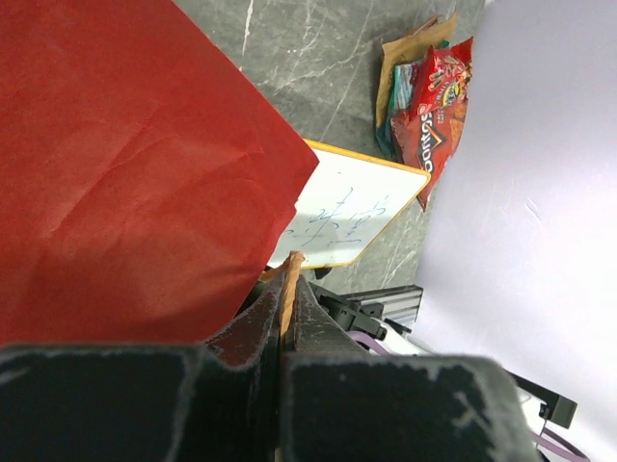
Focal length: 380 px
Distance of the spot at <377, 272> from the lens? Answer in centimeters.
Somewhere near 79.9 centimeters.
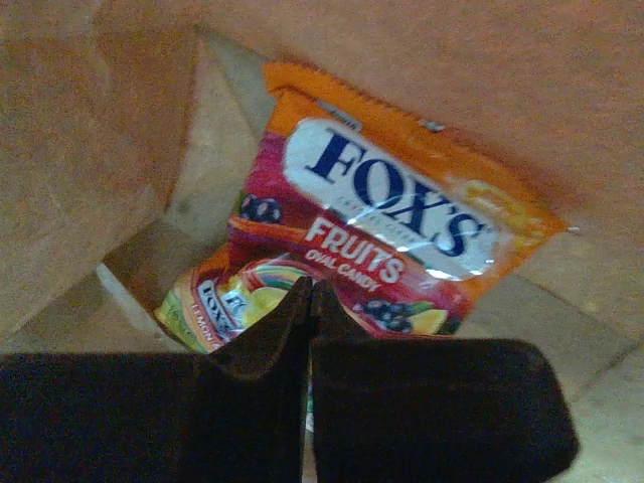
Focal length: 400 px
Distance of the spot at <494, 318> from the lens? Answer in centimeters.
Somewhere near 22.8 centimeters.
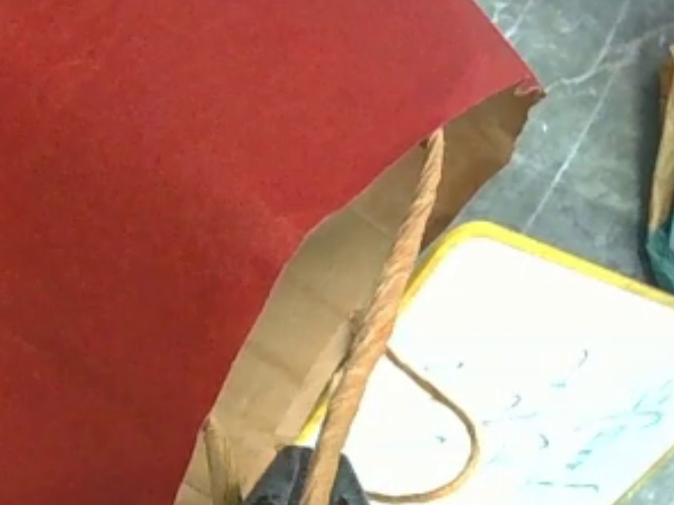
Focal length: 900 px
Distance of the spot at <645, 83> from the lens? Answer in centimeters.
Somewhere near 67.2 centimeters.
